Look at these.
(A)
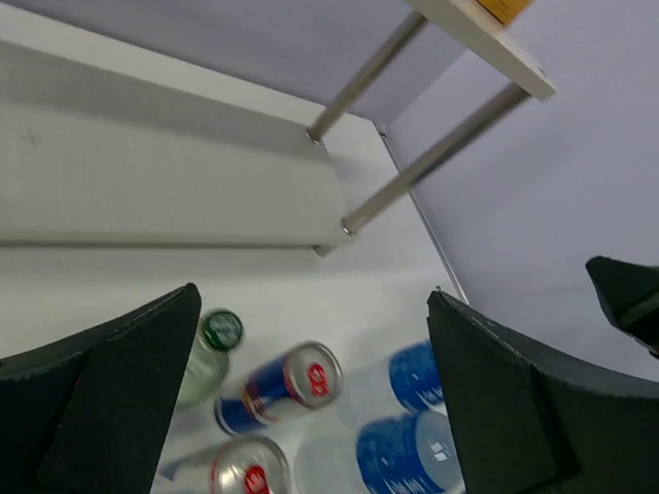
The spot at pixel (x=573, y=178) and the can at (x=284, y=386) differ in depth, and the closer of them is the can at (x=284, y=386).
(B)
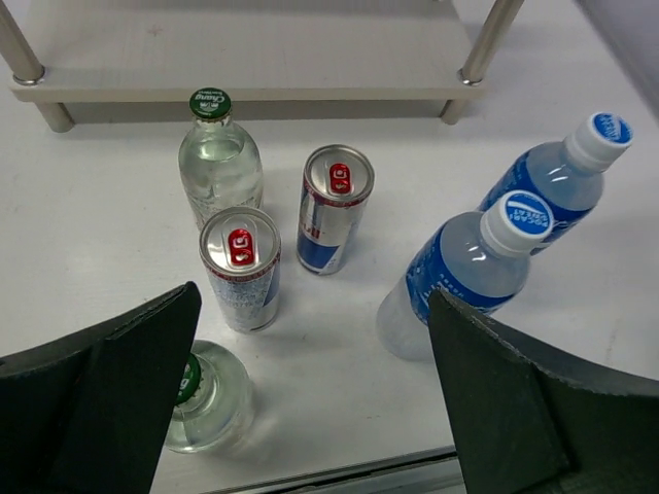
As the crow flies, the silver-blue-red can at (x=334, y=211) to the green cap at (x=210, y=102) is 112 mm.
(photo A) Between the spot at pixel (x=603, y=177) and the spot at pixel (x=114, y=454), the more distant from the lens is the spot at pixel (x=603, y=177).
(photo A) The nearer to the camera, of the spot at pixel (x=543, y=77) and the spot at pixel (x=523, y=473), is the spot at pixel (x=523, y=473).
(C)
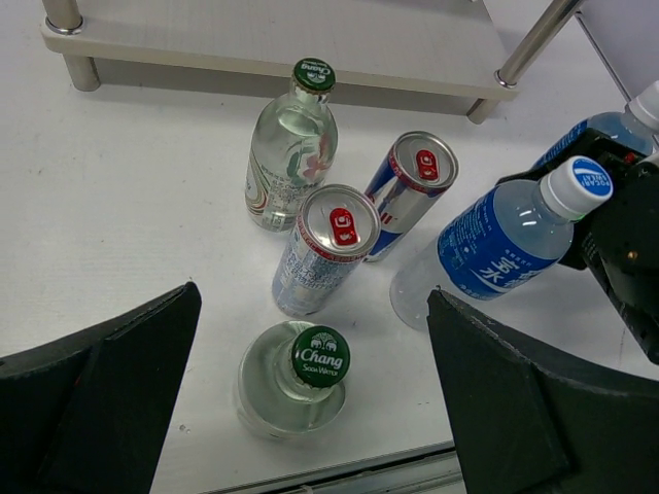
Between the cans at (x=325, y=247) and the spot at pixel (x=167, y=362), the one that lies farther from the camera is the cans at (x=325, y=247).
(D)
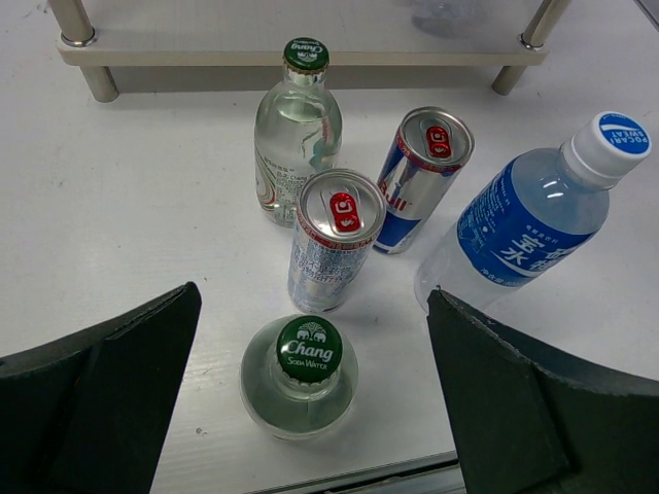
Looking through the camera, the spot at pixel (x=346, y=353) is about 207 mm away.
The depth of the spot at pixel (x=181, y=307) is 134 mm.
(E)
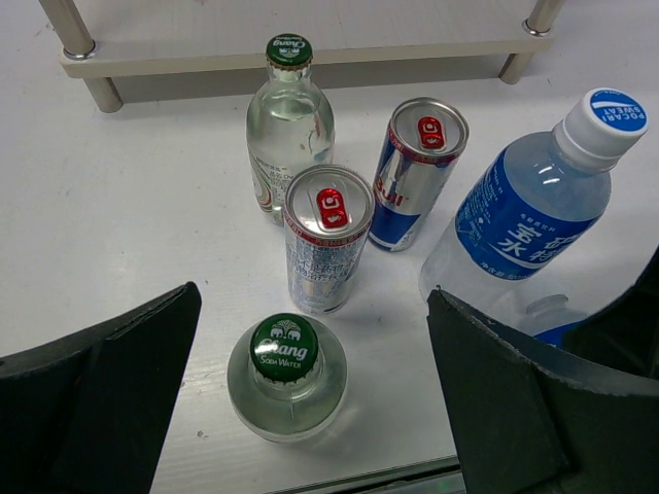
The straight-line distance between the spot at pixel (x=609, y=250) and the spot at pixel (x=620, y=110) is 264 mm.
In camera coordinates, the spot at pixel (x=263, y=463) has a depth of 283 mm.
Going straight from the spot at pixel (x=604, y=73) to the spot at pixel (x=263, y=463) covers 586 mm.
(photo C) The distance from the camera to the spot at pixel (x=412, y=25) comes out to 478 mm.
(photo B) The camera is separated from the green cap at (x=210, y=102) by 262 mm.
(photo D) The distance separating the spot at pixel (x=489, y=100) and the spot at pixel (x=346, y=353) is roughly 414 mm.
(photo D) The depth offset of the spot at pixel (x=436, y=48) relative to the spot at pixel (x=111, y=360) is 326 mm.
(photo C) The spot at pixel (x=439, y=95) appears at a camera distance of 536 mm.
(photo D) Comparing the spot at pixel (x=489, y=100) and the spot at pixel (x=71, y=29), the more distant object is the spot at pixel (x=489, y=100).
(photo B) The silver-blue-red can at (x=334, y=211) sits 295 mm from the camera.
